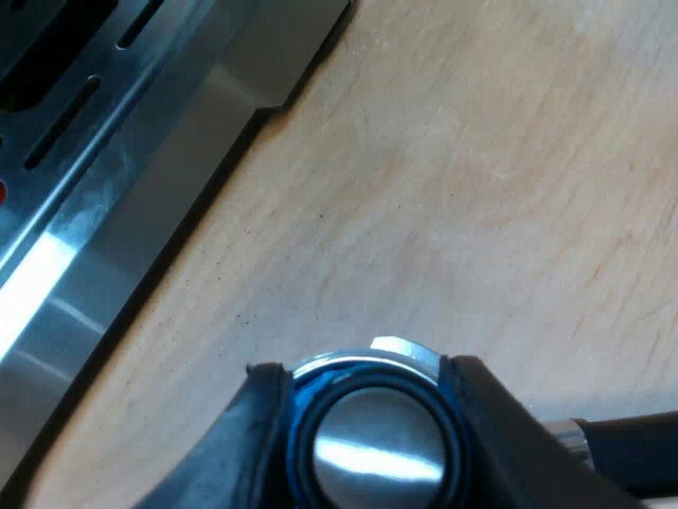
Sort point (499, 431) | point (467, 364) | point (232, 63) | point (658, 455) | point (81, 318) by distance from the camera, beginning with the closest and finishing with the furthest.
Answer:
point (499, 431), point (467, 364), point (658, 455), point (81, 318), point (232, 63)

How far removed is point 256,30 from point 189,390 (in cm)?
12.5

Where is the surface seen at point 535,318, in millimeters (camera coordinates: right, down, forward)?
(60, 15, 206)

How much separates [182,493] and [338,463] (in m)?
0.02

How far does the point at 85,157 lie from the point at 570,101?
0.17m

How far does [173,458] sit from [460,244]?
0.380ft

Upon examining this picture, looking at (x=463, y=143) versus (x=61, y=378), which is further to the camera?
(x=463, y=143)

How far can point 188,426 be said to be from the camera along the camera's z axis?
20.4 cm

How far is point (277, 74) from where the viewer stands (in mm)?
242

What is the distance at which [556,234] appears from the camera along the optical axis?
8.51 inches

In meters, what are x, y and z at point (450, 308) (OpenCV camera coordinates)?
(0.034, 0.012, 0.210)

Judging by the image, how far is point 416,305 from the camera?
0.695 ft

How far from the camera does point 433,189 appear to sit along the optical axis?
8.96 inches

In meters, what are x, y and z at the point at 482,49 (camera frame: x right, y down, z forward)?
(0.052, -0.085, 0.249)

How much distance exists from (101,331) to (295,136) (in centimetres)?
9.8

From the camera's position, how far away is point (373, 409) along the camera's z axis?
9.4 cm

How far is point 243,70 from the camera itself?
0.23 metres

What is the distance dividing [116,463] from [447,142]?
156 millimetres

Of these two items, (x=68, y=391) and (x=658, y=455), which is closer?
(x=658, y=455)

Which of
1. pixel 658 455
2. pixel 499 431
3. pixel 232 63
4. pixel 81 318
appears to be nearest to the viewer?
pixel 499 431

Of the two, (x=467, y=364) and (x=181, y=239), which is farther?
(x=181, y=239)

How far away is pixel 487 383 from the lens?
0.342ft

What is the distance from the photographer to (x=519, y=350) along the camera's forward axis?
0.20m
